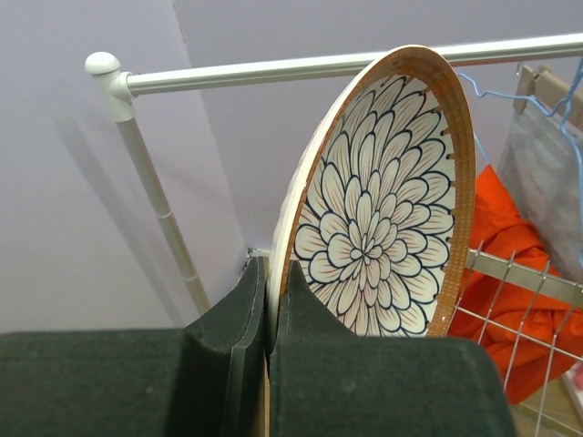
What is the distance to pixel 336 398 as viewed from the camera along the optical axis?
0.03 meters

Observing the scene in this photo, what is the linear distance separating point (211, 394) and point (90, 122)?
0.47 metres

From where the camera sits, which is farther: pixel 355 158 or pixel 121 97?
pixel 121 97

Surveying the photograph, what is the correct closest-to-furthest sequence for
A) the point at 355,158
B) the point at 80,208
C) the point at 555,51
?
1. the point at 355,158
2. the point at 555,51
3. the point at 80,208

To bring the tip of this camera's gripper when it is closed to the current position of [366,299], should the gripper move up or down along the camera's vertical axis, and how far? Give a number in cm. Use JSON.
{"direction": "down", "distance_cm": 2.7}

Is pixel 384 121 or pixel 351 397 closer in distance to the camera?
pixel 351 397

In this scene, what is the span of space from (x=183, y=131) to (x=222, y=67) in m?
0.32

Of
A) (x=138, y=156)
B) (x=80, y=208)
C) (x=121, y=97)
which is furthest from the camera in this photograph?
(x=80, y=208)

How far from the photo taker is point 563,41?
0.969ft

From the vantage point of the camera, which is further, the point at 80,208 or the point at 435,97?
the point at 80,208

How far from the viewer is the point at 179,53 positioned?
0.60m

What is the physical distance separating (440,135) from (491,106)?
0.44 meters

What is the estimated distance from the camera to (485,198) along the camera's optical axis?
481 millimetres

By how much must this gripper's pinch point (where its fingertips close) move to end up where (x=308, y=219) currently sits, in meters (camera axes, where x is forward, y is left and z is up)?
(0.011, -0.013, 0.020)

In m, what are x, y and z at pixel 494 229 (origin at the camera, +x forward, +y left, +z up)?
(0.464, -0.263, -0.009)

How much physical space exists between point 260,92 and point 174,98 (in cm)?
15.2

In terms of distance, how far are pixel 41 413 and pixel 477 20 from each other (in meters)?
0.62

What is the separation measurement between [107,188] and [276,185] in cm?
38.8

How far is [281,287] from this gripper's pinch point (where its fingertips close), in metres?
0.04

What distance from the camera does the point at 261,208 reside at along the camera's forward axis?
2.801ft

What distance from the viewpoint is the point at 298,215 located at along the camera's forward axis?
108 millimetres

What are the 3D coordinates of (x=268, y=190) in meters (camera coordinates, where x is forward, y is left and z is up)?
(0.810, 0.058, 0.073)

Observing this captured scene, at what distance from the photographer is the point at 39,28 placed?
36.4 cm

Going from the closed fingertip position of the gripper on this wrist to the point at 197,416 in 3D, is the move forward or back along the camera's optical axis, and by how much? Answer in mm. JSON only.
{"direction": "back", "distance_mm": 106}

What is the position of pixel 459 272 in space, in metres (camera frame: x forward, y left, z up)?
(0.256, -0.120, -0.036)

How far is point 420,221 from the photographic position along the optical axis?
24.2 centimetres

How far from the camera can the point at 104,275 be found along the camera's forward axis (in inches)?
18.63
